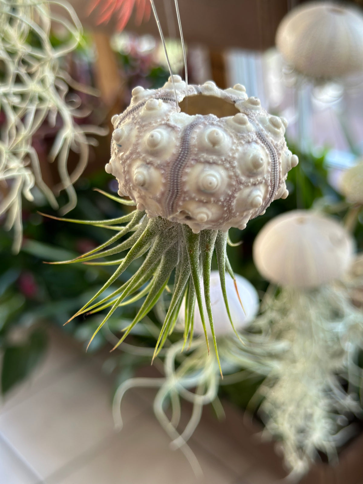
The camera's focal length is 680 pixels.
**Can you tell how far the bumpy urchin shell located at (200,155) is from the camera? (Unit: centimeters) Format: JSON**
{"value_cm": 20.5}

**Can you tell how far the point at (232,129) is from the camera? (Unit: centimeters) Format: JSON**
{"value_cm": 21.0}

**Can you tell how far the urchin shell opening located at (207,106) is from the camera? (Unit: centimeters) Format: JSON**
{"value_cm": 23.1}

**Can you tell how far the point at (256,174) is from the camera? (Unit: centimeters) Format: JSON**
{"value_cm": 20.9}

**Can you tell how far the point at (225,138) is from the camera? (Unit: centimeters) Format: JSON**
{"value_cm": 20.5}

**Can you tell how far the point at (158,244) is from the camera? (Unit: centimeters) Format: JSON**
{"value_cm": 22.5}

